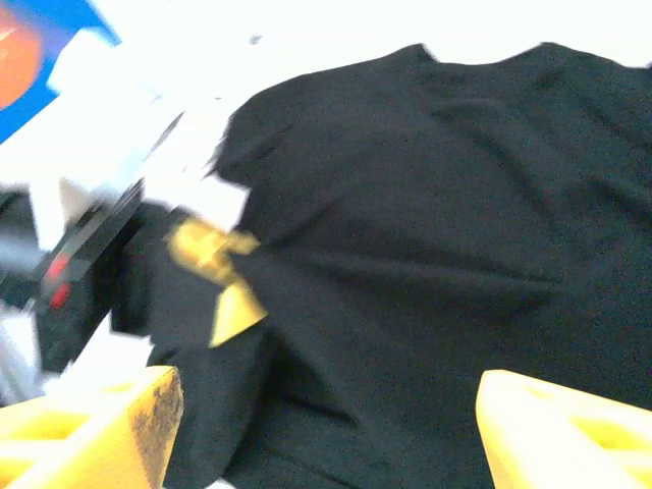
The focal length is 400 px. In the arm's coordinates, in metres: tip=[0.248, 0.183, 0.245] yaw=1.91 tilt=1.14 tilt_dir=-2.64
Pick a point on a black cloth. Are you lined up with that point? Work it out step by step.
Black cloth: at (449, 216)
Where the gripper would land if lowered vertically: below the picture
Error right in the picture: about 0.045 m
Error up in the picture: about 0.229 m
Picture right, in the arm's axes = (cos(yaw), sin(yaw)) = (cos(1.91), sin(1.91)) = (-0.333, 0.943)
Picture up, in the arm's axes = (-sin(yaw), cos(yaw)) = (-0.943, -0.333)
Move = error right * picture right + error up * picture up = 0.045 * (-0.333, 0.943) + 0.229 * (-0.943, -0.333) = (-0.231, -0.034) m
New position = tip + move = (0.248, 0.183) + (-0.231, -0.034) = (0.017, 0.149) m
Length of the move = sqrt((-0.231)^2 + (-0.034)^2) = 0.233 m
Lined up (within 0.02 m)? 0.233 >= 0.02, so no
